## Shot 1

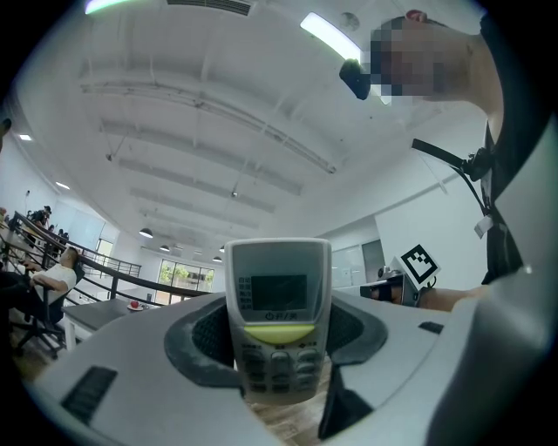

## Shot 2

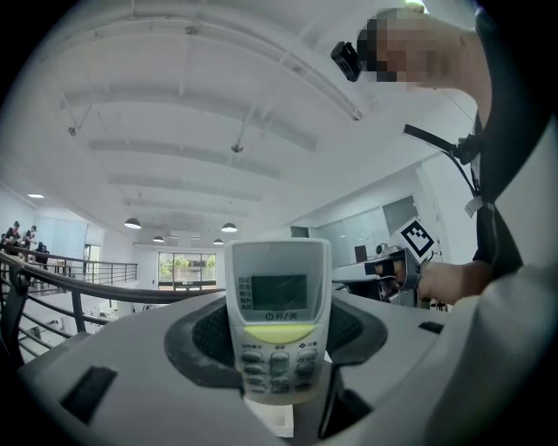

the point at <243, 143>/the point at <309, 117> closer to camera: the point at <309, 117>
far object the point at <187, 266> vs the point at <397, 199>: the point at <187, 266>
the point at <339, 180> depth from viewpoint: 2.48m
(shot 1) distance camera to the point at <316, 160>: 2.65m
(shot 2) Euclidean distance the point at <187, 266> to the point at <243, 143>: 7.49m
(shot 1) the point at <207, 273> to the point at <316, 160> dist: 8.34m
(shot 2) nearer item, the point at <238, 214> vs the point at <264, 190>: the point at <264, 190>
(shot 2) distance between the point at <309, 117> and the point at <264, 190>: 3.26m
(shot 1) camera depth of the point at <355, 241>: 3.90m
